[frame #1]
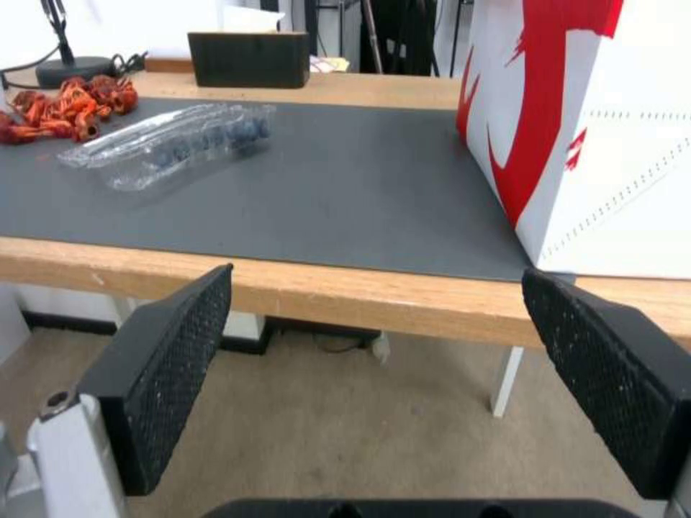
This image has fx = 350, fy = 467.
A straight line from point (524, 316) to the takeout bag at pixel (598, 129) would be 10 centimetres long.
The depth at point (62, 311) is 134 centimetres.
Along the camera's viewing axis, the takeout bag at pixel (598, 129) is 23 centimetres out.
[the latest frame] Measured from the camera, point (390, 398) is 114 centimetres away.
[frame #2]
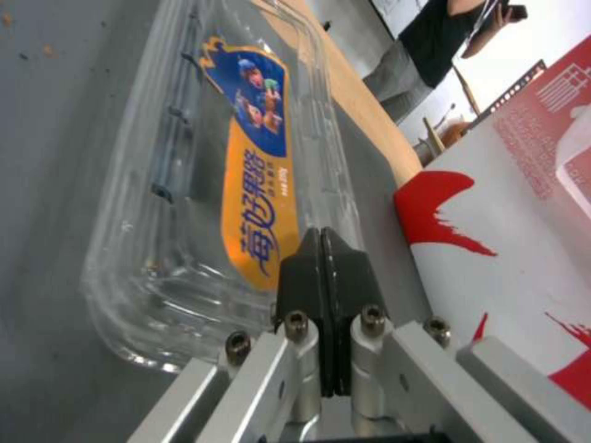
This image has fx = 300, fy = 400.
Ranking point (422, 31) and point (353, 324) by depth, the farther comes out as point (422, 31).
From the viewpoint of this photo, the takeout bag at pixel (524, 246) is 29 centimetres away.
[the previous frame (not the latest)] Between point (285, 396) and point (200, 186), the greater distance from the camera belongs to point (285, 396).
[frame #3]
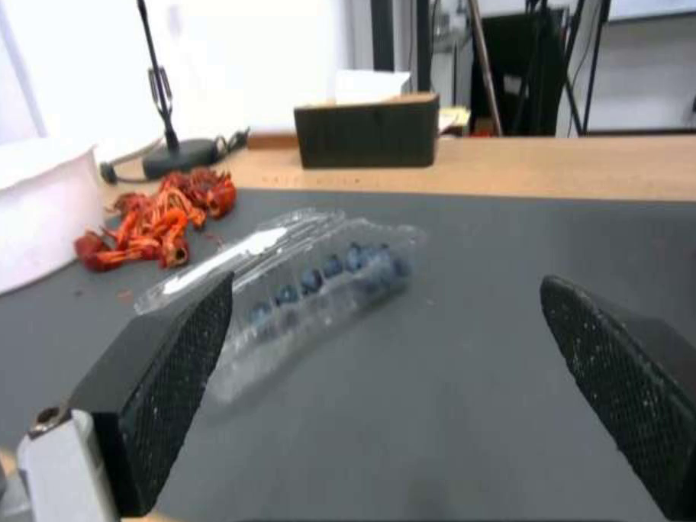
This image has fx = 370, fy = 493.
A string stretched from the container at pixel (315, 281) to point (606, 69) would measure 277 centimetres.
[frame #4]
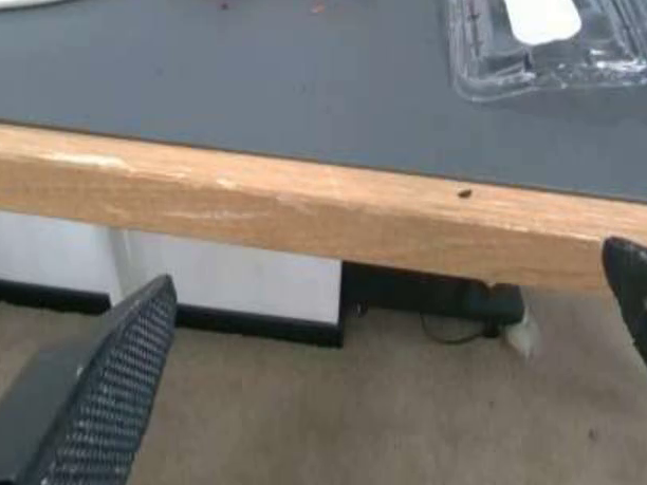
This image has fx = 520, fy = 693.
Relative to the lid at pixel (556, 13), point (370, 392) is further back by 82 centimetres.
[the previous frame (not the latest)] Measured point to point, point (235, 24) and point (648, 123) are 270 centimetres apart.
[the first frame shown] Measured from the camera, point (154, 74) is 81 centimetres away.
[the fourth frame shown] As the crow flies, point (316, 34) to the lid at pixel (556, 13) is 14 centimetres.
